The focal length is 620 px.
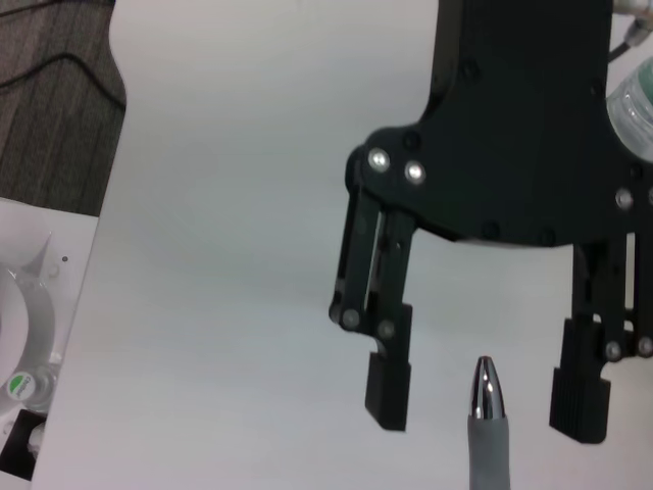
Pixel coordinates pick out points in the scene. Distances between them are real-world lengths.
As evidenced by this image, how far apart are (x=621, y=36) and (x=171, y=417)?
1.291 ft

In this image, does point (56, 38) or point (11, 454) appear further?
point (56, 38)

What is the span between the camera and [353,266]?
0.16 m

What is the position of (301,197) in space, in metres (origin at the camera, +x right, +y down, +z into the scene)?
(-0.020, -0.032, 0.398)

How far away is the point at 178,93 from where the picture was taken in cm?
41.1

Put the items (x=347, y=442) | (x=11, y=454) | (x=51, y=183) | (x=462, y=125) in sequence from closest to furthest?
(x=462, y=125), (x=347, y=442), (x=11, y=454), (x=51, y=183)

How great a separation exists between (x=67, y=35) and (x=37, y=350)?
76.7cm

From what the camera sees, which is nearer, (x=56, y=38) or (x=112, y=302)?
(x=112, y=302)

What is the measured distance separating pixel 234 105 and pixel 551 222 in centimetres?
29.0

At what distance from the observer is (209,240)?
1.276 ft

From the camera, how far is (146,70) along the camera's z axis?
41.3cm

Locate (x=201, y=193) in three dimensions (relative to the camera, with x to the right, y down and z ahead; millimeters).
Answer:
(-84, -34, 396)

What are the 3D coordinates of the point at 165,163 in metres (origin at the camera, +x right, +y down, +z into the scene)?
(-0.108, -0.053, 0.399)

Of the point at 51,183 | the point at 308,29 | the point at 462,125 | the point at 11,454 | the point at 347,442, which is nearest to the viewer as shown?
the point at 462,125

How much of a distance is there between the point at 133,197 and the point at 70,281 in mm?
563

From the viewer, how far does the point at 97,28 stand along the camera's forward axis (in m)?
1.31

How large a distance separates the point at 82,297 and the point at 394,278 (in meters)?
0.27

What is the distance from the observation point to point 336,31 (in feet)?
1.40

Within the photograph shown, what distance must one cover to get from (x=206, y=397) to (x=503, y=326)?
0.610 feet

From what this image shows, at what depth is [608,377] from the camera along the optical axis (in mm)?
382

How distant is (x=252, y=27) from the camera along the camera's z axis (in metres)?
0.42

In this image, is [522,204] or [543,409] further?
[543,409]

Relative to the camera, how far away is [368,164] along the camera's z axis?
0.511ft
